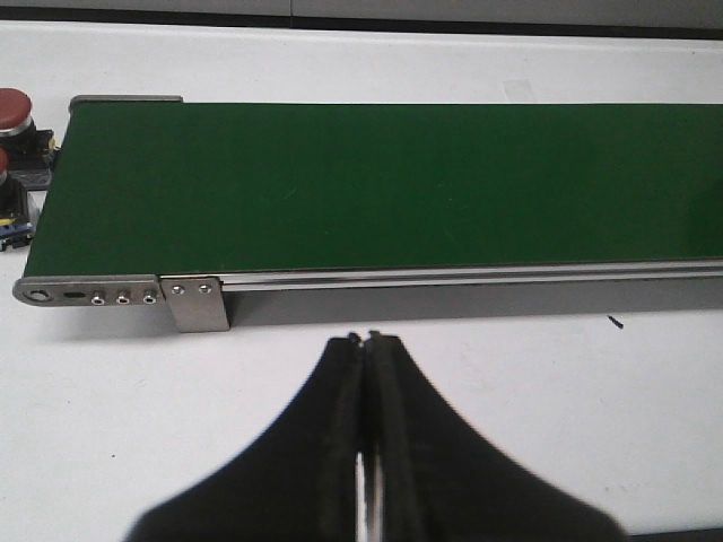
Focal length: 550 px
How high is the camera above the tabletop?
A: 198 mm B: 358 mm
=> B
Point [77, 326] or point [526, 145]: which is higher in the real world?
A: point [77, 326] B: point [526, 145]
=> B
